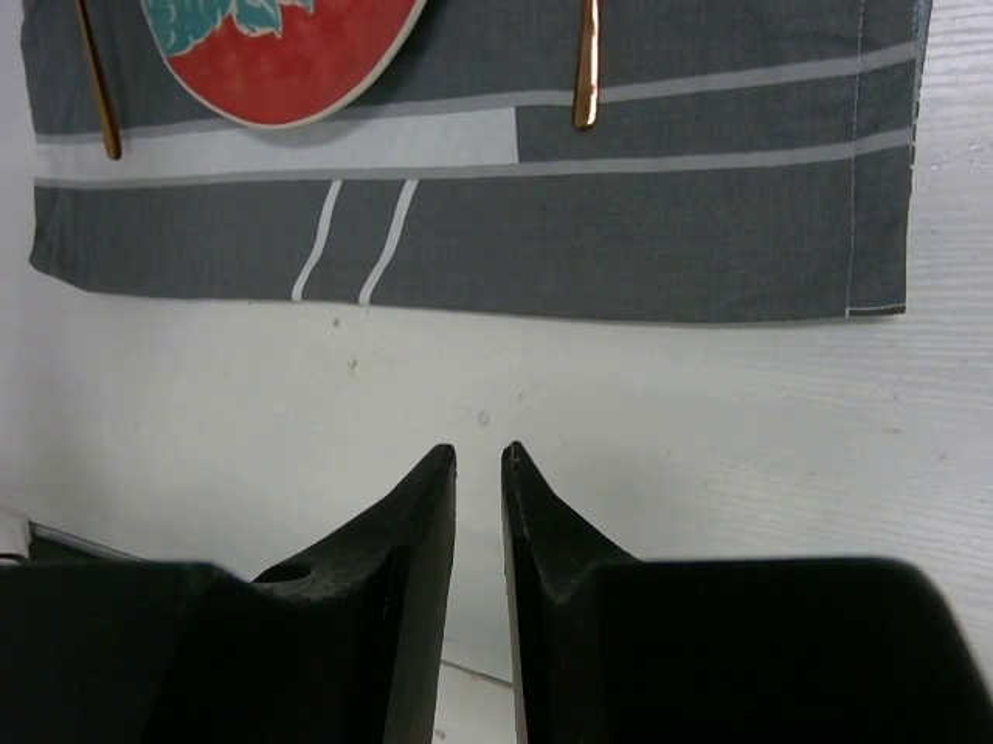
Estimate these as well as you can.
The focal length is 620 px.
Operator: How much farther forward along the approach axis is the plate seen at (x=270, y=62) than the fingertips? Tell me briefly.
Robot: 10.4 inches from the fingertips.
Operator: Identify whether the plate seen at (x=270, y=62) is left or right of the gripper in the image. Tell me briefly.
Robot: Left for the plate seen at (x=270, y=62).
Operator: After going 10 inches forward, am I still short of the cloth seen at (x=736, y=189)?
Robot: No
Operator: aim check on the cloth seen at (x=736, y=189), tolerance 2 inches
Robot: No
